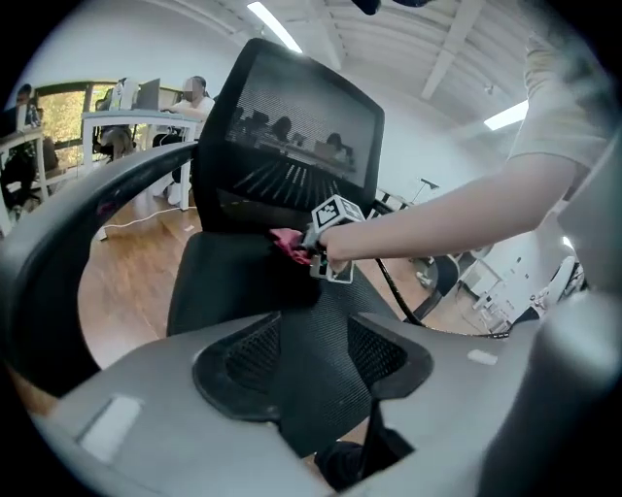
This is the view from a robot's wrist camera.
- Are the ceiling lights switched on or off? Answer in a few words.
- Switched on
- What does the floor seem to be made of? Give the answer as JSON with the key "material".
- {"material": "wood"}
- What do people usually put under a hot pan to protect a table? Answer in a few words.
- A trivet or heatproof mat
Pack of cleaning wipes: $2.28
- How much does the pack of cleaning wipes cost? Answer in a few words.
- $2.28
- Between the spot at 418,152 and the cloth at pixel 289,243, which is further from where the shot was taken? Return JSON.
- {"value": "spot at 418,152"}
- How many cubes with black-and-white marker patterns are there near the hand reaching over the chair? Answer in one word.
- One
